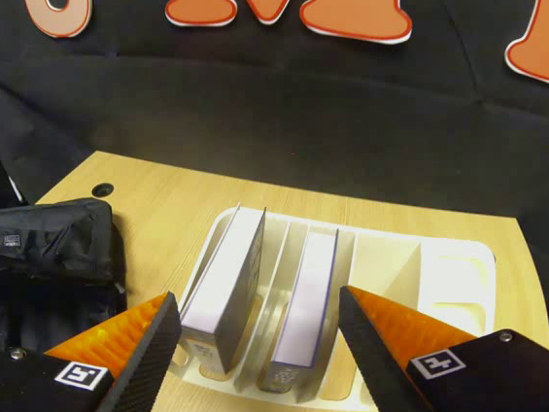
- What distance separates the surface at (203,35) from the camera?
- It's about 0.400 metres away.
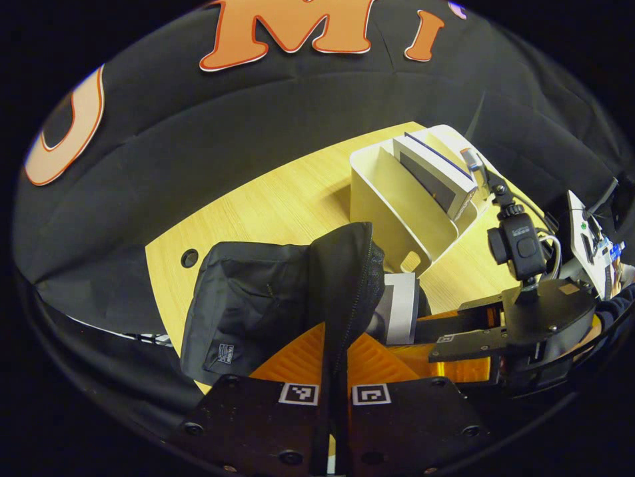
- What distance separates the surface at (207,124) from the camera?
- It's about 0.322 metres away.
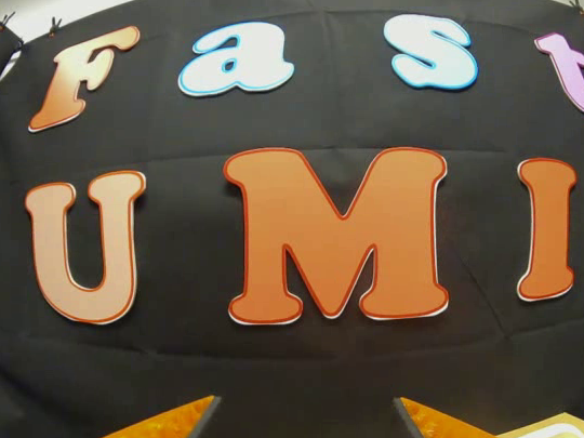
- What distance separates the surface at (105,265) from the camera?
- It's about 0.598 metres away.
